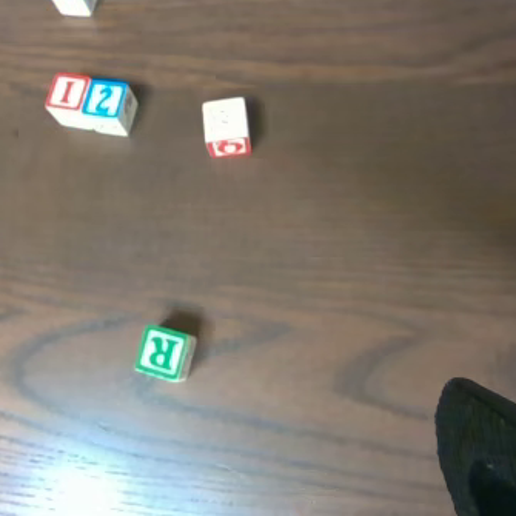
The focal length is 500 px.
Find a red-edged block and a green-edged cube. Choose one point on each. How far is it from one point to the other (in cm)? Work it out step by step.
Red-edged block: at (70, 85), depth ≈ 37.6 cm
Green-edged cube: at (165, 355), depth ≈ 31.3 cm
Gap across the image ≈ 20.2 cm
Depth gap = 37.6 − 31.3 = 6.3 cm
Straight-line distance = √(gap across the image² + depth gap²) = √(20.2² + 6.3²) = 21.2 cm
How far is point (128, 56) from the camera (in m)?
0.410
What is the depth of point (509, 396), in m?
0.297
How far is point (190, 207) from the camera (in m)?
0.367
